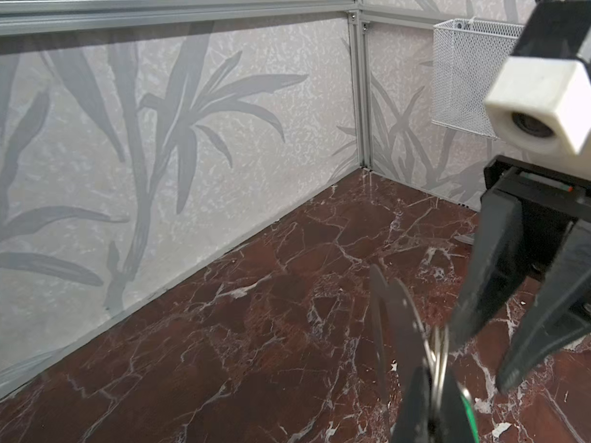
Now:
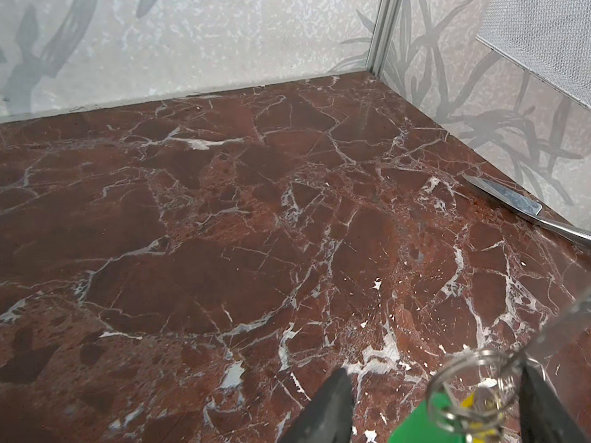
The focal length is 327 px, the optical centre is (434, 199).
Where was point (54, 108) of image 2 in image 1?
[138, 300]
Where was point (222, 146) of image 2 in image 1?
[256, 287]
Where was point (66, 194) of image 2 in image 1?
[158, 369]
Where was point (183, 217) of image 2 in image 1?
[238, 359]
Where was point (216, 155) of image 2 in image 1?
[253, 297]
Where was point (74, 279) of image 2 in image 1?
[175, 434]
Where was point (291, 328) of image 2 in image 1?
[331, 426]
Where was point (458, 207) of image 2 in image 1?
[455, 269]
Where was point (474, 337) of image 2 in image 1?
[484, 388]
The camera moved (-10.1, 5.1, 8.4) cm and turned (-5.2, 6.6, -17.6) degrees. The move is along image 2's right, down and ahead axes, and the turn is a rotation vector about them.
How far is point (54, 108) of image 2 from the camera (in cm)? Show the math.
Same point in image 1: (138, 300)
Lens distortion: small, but non-square pixels can throw off triangulation
Depth ≈ 40.3 cm
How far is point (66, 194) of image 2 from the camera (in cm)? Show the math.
Same point in image 1: (158, 369)
Lens distortion: small, but non-square pixels can throw off triangulation
Depth ≈ 32.1 cm
